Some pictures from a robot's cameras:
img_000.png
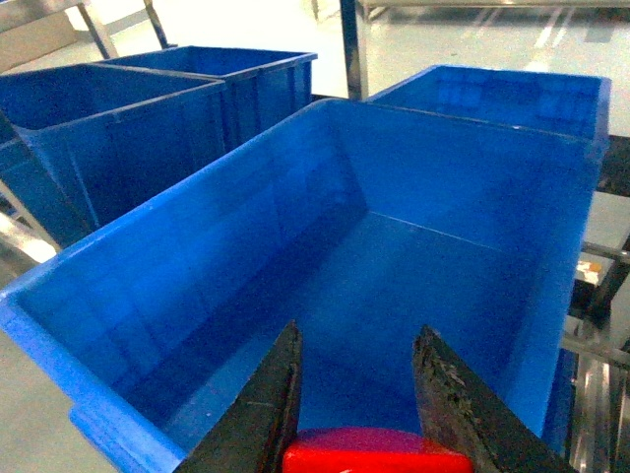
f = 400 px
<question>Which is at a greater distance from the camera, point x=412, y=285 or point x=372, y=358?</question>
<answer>point x=412, y=285</answer>
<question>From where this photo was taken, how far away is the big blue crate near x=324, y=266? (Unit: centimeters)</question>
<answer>50.7 cm</answer>
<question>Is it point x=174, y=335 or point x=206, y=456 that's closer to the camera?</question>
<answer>point x=206, y=456</answer>
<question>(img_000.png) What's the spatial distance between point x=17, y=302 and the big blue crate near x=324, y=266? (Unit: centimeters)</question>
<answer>32.1 cm</answer>
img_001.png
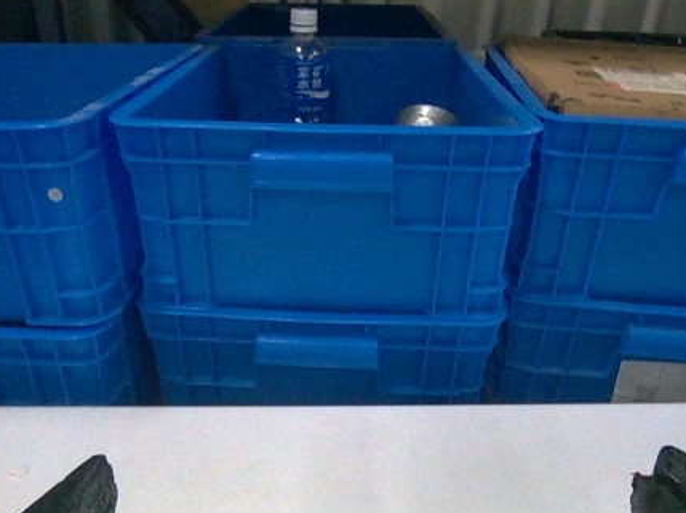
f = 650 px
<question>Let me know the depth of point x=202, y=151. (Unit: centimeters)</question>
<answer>47.3 cm</answer>
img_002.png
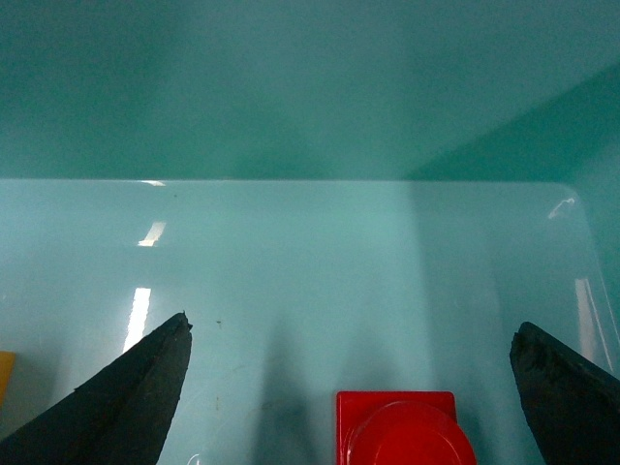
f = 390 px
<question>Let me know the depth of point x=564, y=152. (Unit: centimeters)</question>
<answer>14.6 cm</answer>
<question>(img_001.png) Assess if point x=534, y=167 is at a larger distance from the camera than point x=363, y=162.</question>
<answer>yes</answer>
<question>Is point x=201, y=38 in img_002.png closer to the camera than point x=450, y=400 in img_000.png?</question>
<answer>no</answer>
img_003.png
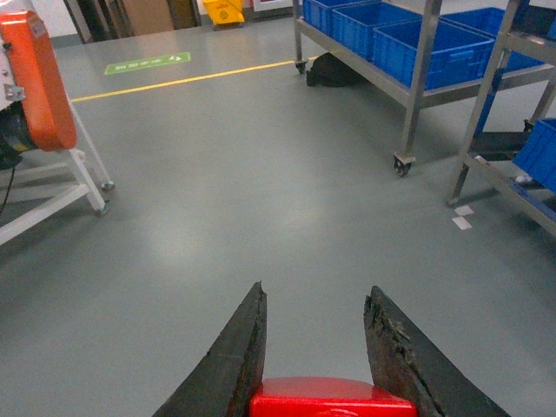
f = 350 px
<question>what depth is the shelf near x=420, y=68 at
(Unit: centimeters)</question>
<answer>131.5 cm</answer>
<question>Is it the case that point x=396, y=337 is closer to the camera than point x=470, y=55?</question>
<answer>yes</answer>
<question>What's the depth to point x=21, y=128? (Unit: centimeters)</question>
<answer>115.0 cm</answer>
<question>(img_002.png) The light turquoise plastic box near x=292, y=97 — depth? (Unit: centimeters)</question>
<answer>12.1 cm</answer>
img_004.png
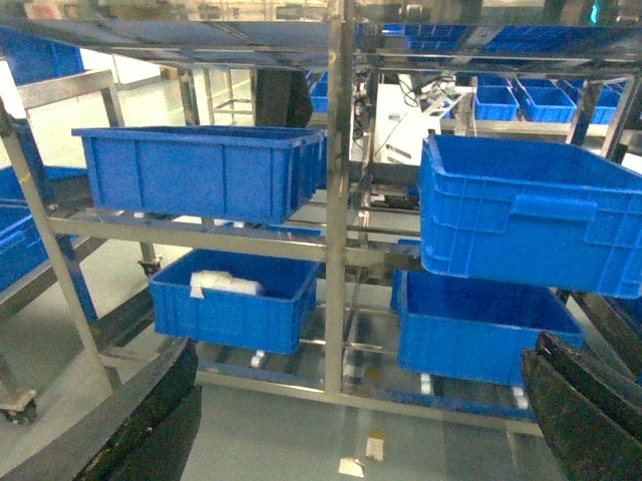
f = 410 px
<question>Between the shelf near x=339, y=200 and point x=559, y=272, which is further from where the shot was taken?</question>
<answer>the shelf near x=339, y=200</answer>
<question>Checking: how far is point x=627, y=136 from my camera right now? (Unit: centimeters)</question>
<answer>112.0 cm</answer>
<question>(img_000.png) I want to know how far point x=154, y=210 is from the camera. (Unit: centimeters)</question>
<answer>33.9 cm</answer>
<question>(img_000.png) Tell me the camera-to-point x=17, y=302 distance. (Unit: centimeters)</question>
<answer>26.2 cm</answer>
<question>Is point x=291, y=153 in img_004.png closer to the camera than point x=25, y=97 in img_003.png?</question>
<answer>yes</answer>
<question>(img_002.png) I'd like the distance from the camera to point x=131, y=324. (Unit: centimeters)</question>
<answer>14.1 cm</answer>
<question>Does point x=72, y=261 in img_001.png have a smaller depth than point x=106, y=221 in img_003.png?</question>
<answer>yes</answer>
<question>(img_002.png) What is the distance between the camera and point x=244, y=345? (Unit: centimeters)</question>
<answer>13.9 cm</answer>
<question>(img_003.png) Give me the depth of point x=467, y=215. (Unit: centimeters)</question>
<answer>143.0 cm</answer>
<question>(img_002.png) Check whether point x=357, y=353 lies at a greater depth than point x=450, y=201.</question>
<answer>no</answer>
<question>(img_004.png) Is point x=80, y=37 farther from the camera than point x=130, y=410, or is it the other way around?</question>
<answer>point x=80, y=37</answer>
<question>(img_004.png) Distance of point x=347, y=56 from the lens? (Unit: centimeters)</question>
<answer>64.6 cm</answer>
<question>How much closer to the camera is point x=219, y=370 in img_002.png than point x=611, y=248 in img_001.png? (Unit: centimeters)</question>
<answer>40.8 cm</answer>
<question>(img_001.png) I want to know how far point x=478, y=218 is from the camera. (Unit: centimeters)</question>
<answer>49.3 cm</answer>
